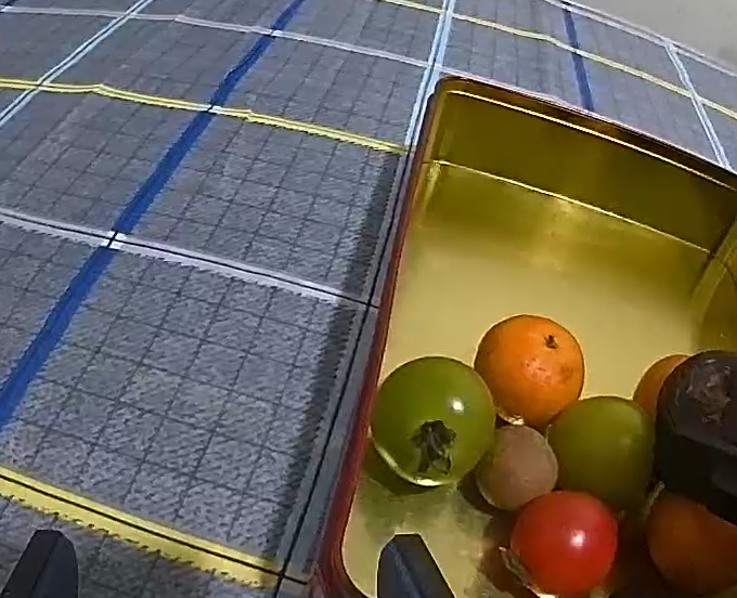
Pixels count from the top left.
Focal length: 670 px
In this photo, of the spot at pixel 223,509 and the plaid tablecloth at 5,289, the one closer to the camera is the spot at pixel 223,509.
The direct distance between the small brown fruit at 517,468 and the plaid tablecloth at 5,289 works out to 19 centimeters.
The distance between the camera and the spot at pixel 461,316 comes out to 25 centimeters.
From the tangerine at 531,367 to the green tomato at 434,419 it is 4 centimeters.
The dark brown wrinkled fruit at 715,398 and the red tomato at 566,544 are 6 centimeters apart.
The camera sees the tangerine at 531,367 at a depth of 20 centimeters.
